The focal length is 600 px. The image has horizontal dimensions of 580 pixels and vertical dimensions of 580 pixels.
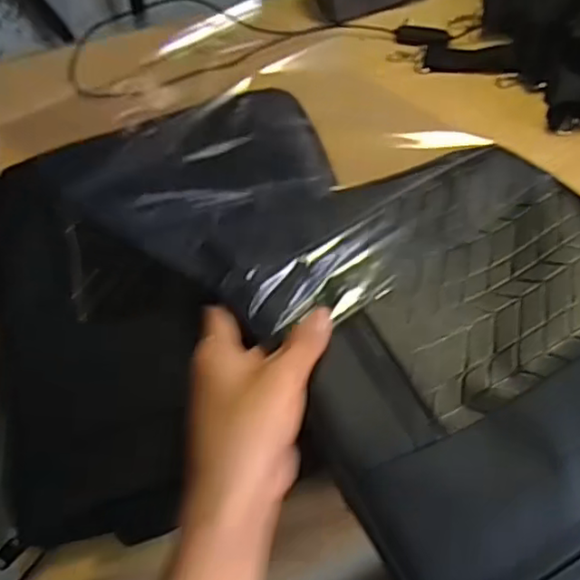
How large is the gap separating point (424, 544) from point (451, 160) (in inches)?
13.09

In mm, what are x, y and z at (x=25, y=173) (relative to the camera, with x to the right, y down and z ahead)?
(-201, -86, 579)

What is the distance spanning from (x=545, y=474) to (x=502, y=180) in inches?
10.03

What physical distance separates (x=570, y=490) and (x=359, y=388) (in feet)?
0.443

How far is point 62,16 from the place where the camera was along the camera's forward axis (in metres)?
1.232

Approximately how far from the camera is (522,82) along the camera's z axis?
581mm

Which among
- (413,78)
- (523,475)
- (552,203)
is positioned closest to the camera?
(523,475)

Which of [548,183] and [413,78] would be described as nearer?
[548,183]

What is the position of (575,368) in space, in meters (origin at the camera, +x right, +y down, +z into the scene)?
(0.175, 0.047, 0.334)

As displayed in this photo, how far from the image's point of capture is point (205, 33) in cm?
72.7

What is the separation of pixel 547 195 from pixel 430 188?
0.306 ft

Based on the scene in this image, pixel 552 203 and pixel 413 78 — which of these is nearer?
pixel 552 203

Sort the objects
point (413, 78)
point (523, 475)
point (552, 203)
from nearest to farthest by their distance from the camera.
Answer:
point (523, 475) → point (552, 203) → point (413, 78)

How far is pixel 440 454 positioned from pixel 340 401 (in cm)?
6.6

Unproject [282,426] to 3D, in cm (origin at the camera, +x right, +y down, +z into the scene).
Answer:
(-0.1, 7.3, 31.5)

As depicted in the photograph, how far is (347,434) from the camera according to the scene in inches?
12.99

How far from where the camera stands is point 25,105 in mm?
685

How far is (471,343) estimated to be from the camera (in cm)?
37.1

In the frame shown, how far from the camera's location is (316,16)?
28.42 inches

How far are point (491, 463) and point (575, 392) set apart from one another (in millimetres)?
71

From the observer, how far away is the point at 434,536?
29.7cm

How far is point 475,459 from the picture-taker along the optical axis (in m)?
0.313
